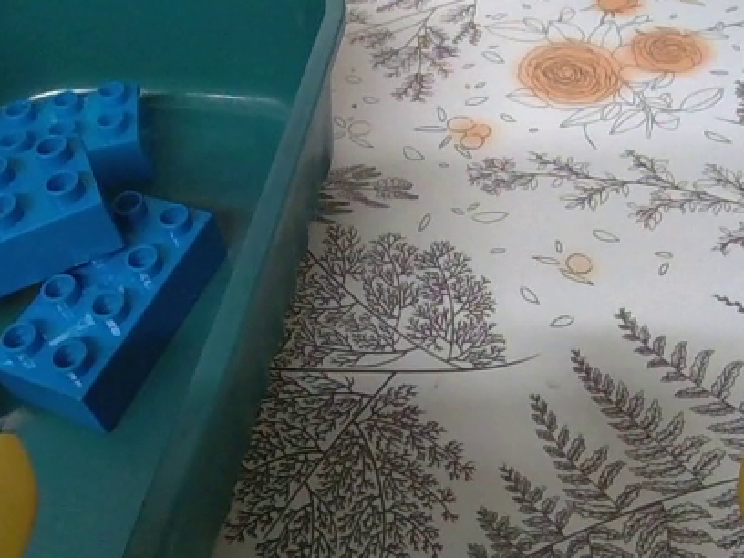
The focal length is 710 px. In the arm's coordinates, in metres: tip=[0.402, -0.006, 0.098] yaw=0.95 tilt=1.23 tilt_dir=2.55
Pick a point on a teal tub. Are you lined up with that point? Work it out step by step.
Teal tub: pixel (292, 175)
Spot straight below the gripper: below the image
Error right in the image: about -0.021 m
Error up in the image: about 0.074 m
Image right, in the arm's axes = (cos(yaw), sin(yaw)) = (cos(0.95), sin(0.95)) = (0.582, 0.813)
Image up, in the arm's axes = (-sin(yaw), cos(yaw)) = (-0.813, 0.582)
Move = error right * image right + error up * image up = -0.021 * (0.582, 0.813) + 0.074 * (-0.813, 0.582) = (-0.072, 0.026) m
New position = tip + move = (0.402, -0.006) + (-0.072, 0.026) = (0.330, 0.020) m
Length of the move = sqrt((-0.072)^2 + 0.026^2) = 0.077 m
Lined up (within 0.02 m)? 0.077 >= 0.02, so no
